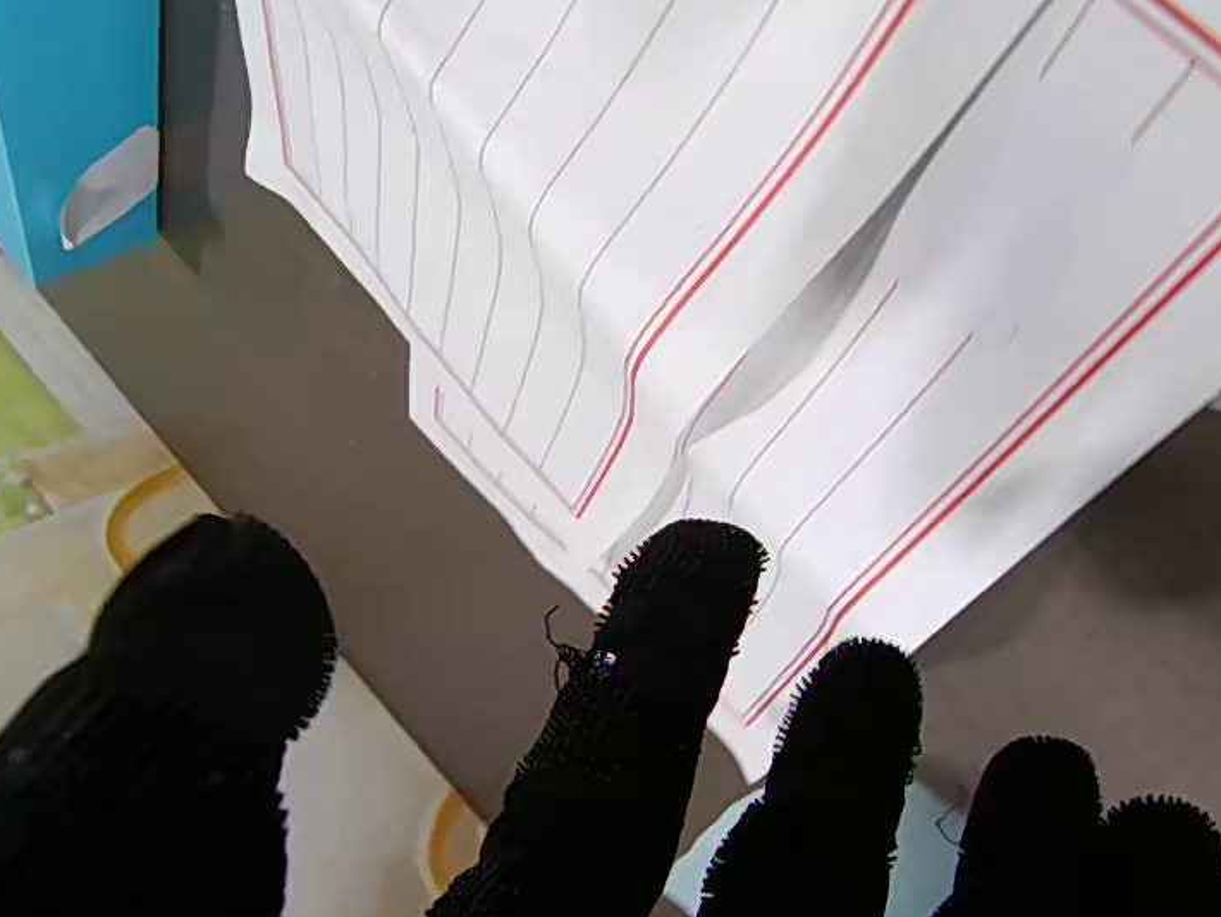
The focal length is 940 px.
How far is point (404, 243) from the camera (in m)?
0.272
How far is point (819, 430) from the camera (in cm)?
20.4
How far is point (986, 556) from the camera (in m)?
0.190
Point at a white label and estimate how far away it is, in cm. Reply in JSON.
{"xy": [109, 184], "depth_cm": 35.9}
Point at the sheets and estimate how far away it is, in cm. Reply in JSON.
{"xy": [795, 205], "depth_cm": 17.4}
